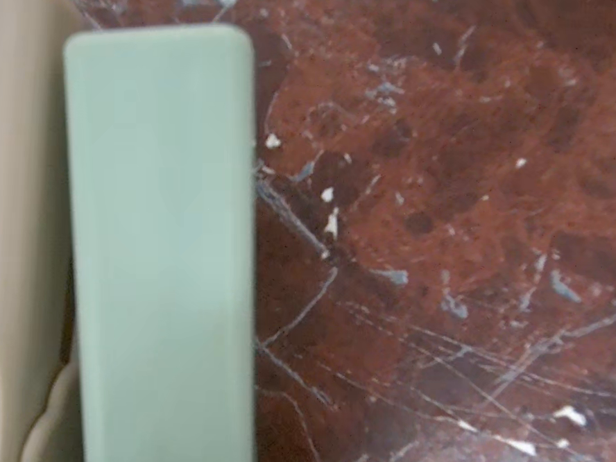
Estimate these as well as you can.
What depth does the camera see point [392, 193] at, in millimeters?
102 mm.
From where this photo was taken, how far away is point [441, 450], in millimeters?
101 mm.
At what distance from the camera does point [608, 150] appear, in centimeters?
10.4 cm.
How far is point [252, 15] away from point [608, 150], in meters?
0.074 m.
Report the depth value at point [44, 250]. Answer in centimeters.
6.6 cm.
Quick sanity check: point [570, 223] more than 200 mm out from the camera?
No.
